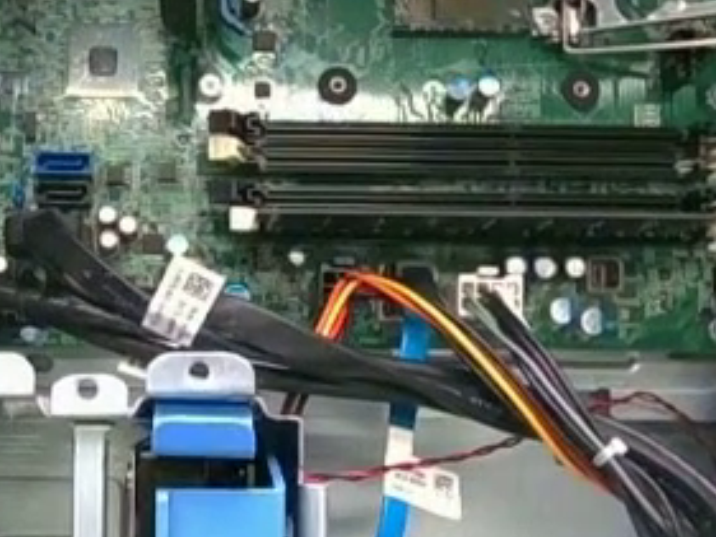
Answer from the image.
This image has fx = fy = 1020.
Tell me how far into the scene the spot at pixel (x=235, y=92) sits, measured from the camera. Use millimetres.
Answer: 312mm
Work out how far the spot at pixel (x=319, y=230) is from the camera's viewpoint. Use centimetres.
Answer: 29.5cm
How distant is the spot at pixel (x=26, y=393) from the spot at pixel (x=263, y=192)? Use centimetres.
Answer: 15.3cm
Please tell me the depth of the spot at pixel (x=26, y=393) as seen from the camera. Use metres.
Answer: 0.154m
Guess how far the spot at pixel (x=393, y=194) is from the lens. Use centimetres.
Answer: 30.7cm
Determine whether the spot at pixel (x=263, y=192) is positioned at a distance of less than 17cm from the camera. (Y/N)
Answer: N
